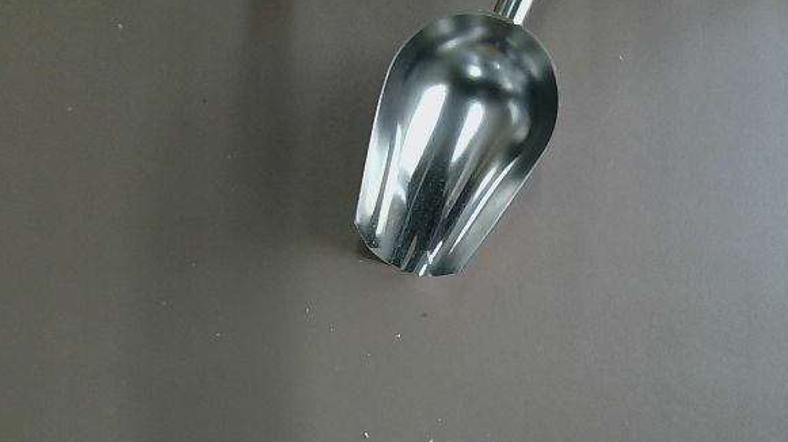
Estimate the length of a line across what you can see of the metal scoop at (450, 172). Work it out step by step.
Real span: about 14.6 cm
Edges: (425, 275), (491, 12)
Apparent span = sqrt((491 - 425)^2 + (275 - 12)^2) = 271 px
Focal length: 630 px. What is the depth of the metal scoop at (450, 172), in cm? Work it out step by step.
Distance from the camera = focal length * real span / apparent span = 630 * 14.6 / 271 = 33.9 cm
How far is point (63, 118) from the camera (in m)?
0.367
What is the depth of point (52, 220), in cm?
36.6
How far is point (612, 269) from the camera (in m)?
0.387
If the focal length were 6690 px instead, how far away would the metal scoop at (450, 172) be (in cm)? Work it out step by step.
Distance from the camera = focal length * real span / apparent span = 6690 * 14.6 / 271 = 360.4 cm
